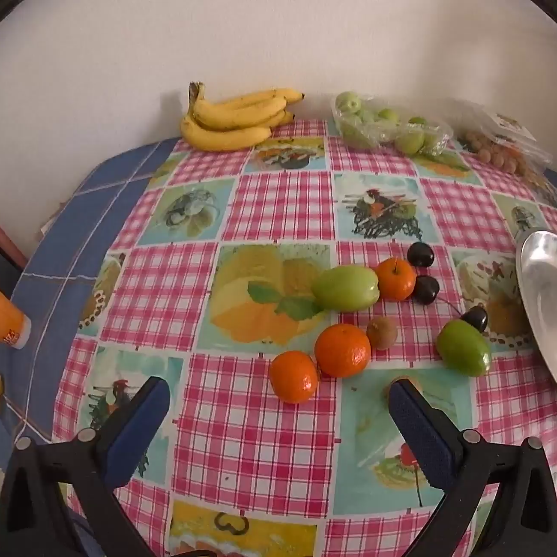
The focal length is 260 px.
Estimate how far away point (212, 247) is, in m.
0.27
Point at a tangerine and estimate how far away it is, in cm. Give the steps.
Pixel: (342, 347)
Edge pixels: (314, 350), (370, 350)
Size in pixels = 370 - 314 = 56 px
Real size ≈ 3.8 cm
Distance from the camera = focal length × real size / size in pixels = 260 × 3.8 / 56 = 17.6 cm
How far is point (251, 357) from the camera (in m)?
0.21
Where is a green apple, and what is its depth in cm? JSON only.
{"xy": [349, 103], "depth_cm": 31.4}
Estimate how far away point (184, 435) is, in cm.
17.8
